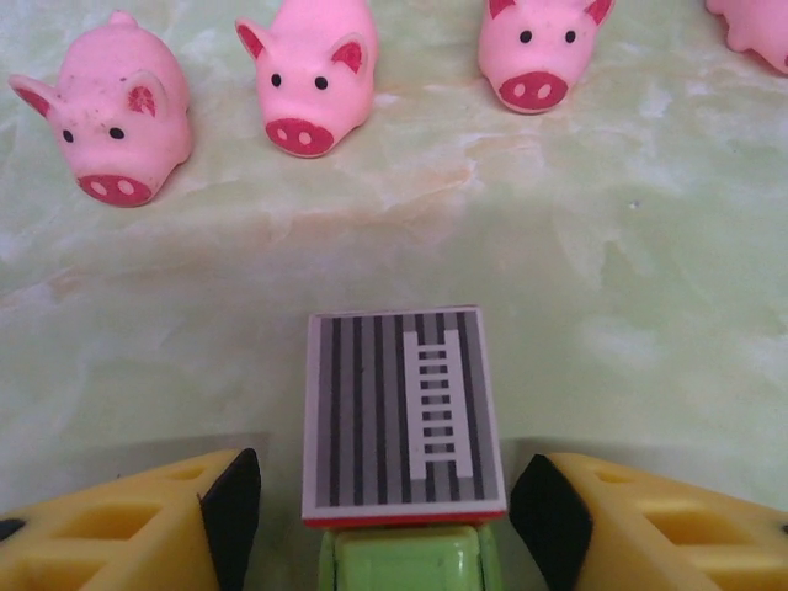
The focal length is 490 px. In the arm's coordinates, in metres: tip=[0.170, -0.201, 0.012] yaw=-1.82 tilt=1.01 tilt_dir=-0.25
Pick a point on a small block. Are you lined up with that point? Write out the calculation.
Small block: at (405, 413)
Going straight down, the gripper lands at: (399, 446)
Gap right in the image ≈ 0.000 m
Gap up in the image ≈ -0.002 m
Image right, in the arm's axes = (cos(yaw), sin(yaw)) = (cos(-1.82), sin(-1.82)) = (-0.247, -0.969)
Image up, in the arm's axes = (-sin(yaw), cos(yaw)) = (0.969, -0.247)
Move = gap right * image right + gap up * image up = 0.000 * (-0.247, -0.969) + (-0.002) * (0.969, -0.247) = (-0.002, 0.000) m
New position = tip + move = (0.170, -0.201) + (-0.002, 0.000) = (0.168, -0.201) m
Length of the move = sqrt((-0.002)^2 + 0.000^2) = 0.002 m
Lined up (within 0.02 m)? 0.002 < 0.02, so yes
